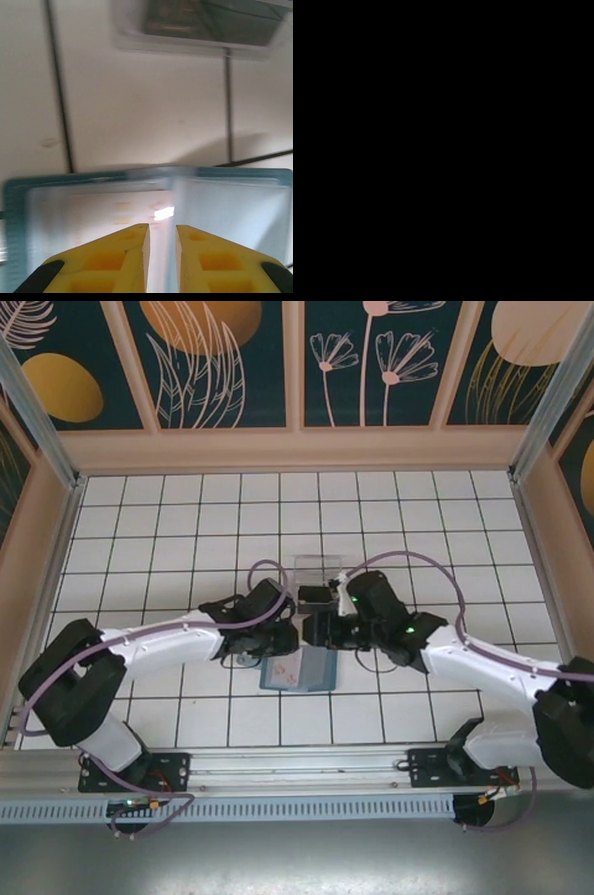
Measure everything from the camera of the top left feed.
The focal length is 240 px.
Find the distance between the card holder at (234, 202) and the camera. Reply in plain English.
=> Somewhere near 143 mm.
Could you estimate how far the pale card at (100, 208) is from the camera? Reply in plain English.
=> The camera is 123 mm from the pale card at (100, 208).
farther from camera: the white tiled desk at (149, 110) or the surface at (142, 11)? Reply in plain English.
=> The white tiled desk at (149, 110) is further away.
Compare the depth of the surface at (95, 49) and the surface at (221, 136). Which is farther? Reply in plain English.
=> The surface at (221, 136) is more distant.
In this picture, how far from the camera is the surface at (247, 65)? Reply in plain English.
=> Roughly 155 mm from the viewpoint.
